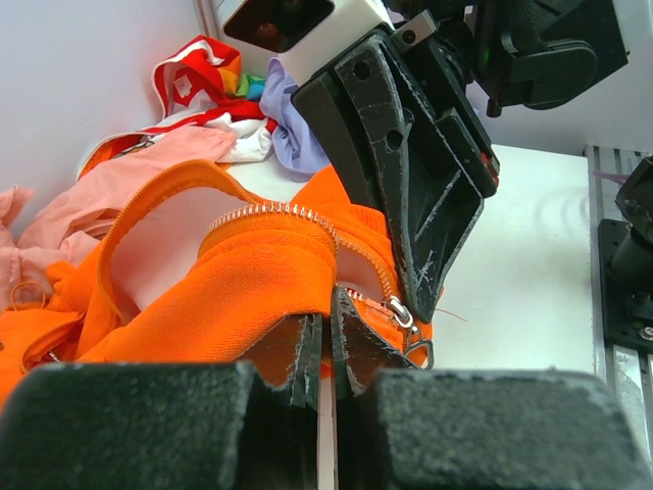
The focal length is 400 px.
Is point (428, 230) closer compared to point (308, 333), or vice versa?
point (308, 333)

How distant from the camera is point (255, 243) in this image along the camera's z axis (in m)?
0.13

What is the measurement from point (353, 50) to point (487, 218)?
17.16 inches

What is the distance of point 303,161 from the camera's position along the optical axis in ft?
2.12

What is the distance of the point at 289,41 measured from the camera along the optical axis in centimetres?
18.8

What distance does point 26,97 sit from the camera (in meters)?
0.53

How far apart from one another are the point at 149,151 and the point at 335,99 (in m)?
0.54

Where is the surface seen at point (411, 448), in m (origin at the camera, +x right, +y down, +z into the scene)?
(0.006, 0.015, 0.030)

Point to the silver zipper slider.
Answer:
(401,312)

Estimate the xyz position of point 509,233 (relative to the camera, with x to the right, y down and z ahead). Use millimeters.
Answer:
(243, -21, 530)

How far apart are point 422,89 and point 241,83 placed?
0.70m

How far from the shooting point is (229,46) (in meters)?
0.76

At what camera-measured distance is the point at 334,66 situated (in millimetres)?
179

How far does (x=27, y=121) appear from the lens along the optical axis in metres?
0.54

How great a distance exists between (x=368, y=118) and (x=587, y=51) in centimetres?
14.4

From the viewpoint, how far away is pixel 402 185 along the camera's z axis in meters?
0.17

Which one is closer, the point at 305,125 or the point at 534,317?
the point at 534,317
